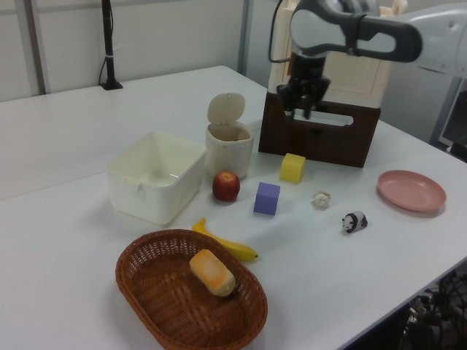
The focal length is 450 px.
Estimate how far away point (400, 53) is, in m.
0.68
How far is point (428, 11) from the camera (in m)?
0.67
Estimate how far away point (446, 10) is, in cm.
65.5
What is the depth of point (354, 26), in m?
0.72
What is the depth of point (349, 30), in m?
0.73
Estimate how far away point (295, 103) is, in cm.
103.5
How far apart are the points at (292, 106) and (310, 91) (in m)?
0.05
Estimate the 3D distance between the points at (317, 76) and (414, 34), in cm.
33.0
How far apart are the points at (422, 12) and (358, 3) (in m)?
0.15
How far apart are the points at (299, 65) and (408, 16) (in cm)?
31.5
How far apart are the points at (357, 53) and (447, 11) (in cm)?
14.3
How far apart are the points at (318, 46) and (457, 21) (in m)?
0.23
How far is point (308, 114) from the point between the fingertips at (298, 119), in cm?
2.7
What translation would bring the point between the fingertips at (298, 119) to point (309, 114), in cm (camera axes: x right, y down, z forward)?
2.8, -1.0, -0.6
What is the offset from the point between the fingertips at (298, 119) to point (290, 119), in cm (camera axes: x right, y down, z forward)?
-2.2, 0.4, -2.2
